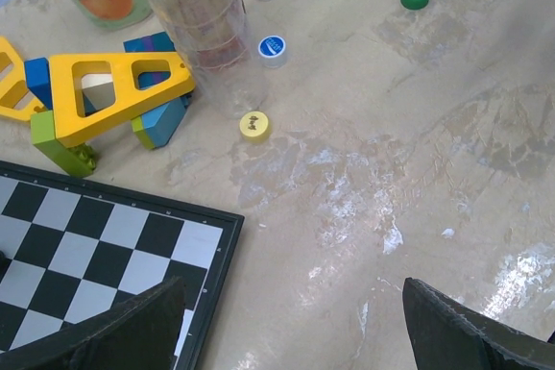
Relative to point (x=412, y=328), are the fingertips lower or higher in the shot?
higher
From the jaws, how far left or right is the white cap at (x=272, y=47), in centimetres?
left: 3.2 cm
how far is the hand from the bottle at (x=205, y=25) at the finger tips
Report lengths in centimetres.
21.1 cm
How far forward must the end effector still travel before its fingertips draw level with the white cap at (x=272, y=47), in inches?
12.2 in
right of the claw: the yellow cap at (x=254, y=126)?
no
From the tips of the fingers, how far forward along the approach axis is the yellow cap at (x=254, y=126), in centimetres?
22.8 cm
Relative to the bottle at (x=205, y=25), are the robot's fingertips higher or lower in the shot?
lower
